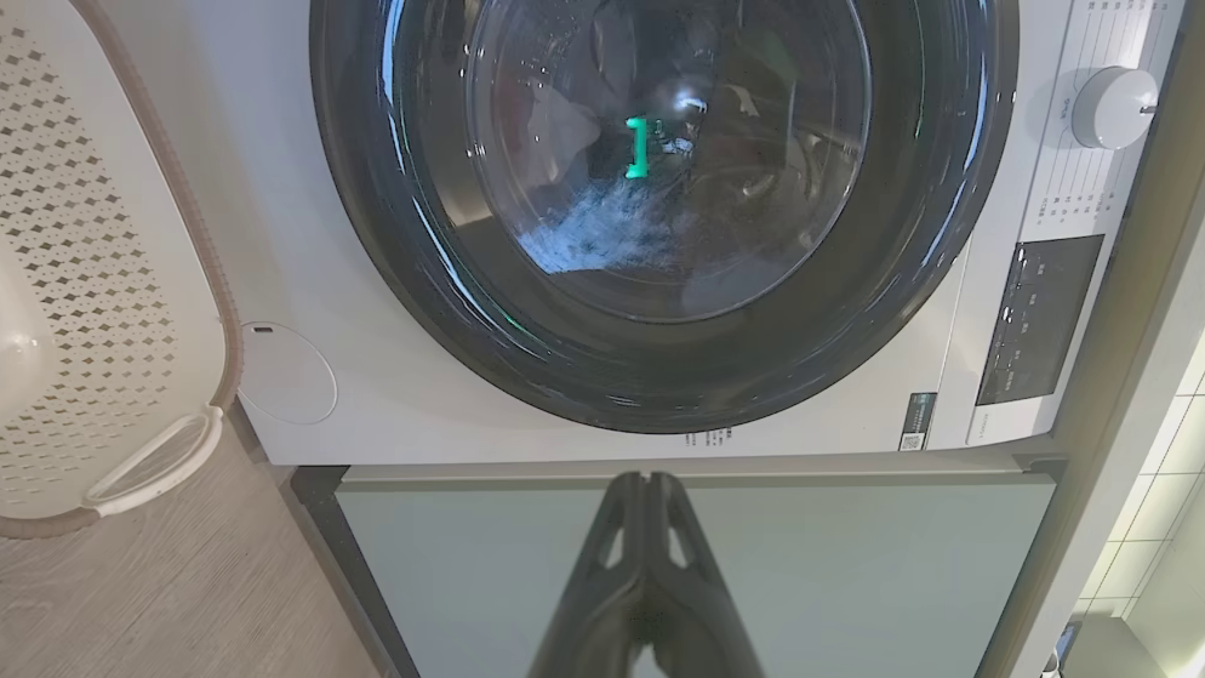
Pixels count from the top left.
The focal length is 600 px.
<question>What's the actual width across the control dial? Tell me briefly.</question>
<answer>Something like 0.061 m.</answer>
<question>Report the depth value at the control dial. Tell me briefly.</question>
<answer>Its depth is about 0.429 m.</answer>
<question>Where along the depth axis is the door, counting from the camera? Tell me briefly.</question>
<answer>0.516 m, roughly.</answer>
